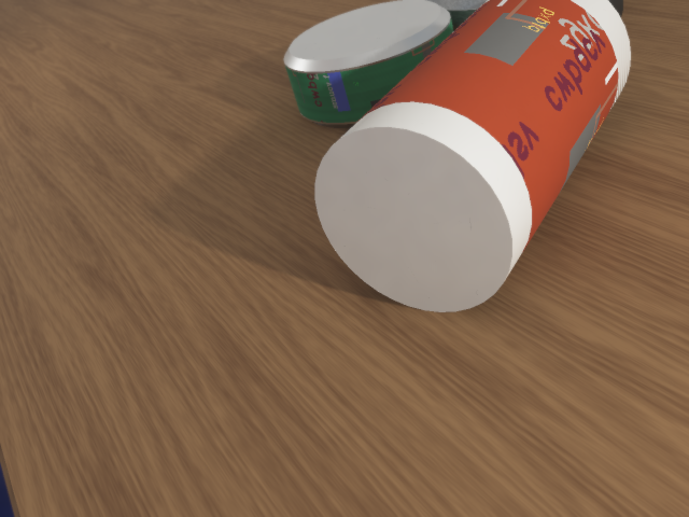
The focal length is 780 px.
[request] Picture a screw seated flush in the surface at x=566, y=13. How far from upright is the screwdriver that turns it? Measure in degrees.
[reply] 38°
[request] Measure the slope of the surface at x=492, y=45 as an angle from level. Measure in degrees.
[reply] 17°
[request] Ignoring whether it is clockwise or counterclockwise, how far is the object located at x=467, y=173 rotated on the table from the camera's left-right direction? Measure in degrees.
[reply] 59°
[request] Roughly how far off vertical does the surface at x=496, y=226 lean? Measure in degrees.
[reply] 0°
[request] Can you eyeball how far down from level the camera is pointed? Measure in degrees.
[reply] 31°
